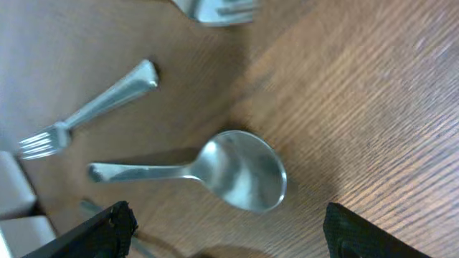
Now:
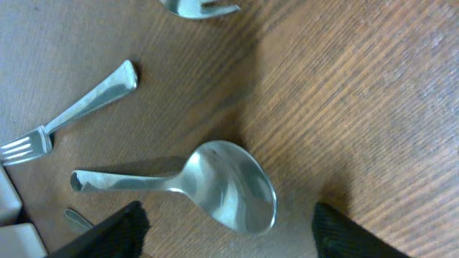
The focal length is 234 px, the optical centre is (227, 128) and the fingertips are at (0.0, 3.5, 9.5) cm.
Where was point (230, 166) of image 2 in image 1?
[244, 153]
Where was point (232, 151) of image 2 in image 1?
[246, 139]
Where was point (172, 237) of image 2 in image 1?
[186, 222]
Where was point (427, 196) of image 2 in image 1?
[412, 173]
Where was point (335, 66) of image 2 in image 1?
[335, 65]
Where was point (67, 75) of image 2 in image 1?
[87, 74]
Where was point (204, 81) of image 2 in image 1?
[220, 79]
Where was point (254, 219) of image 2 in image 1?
[264, 198]
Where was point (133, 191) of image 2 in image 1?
[148, 180]
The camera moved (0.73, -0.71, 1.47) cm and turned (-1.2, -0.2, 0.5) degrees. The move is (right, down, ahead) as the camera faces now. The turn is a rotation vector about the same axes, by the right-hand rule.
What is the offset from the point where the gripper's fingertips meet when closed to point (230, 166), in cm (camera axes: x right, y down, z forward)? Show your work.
Match in image 1: (244, 153)
Lens distortion: small
With the camera's turn undone = (244, 153) rotated by (1.2, 0.2, -0.5) degrees = (245, 148)
Disparity in y = 148 - 166 = -18 px
Pixels from centre = 148 - 128 = 20 px
Depth = (focal length * move down - pixels from centre * move ahead) / disparity = (234 * (-0.71) - 20 * 1.47) / (-18) = (-166.14 - 29.4) / (-18) = -195.54 / (-18) = 10.9 cm
Right of the camera = (x - centre x) * depth / focal length = (230 - 227) * 10.9 / 234 = 0.1 cm
Down from the camera = (y - centre y) * depth / focal length = (166 - 128) * 10.9 / 234 = 1.8 cm
Offset = (right, down, depth) - fingertips = (0.1, 1.8, 10.9) - (0.0, 3.5, 9.5) = (0.1, -1.7, 1.4) cm
Between the fingers? no
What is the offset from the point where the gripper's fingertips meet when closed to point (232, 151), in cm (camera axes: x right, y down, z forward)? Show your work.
Match in image 1: (246, 139)
Lens distortion: small
With the camera's turn undone = (246, 139) rotated by (1.2, 0.2, -0.5) degrees = (247, 134)
Disparity in y = 134 - 151 = -17 px
Pixels from centre = 134 - 128 = 6 px
Depth = (focal length * move down - pixels from centre * move ahead) / disparity = (234 * (-0.71) - 6 * 1.47) / (-17) = (-166.14 - 8.82) / (-17) = -174.96 / (-17) = 10.3 cm
Right of the camera = (x - centre x) * depth / focal length = (232 - 227) * 10.3 / 234 = 0.2 cm
Down from the camera = (y - centre y) * depth / focal length = (151 - 128) * 10.3 / 234 = 1.0 cm
Offset = (right, down, depth) - fingertips = (0.2, 1.0, 10.3) - (0.0, 3.5, 9.5) = (0.2, -2.5, 0.8) cm
Between the fingers? no
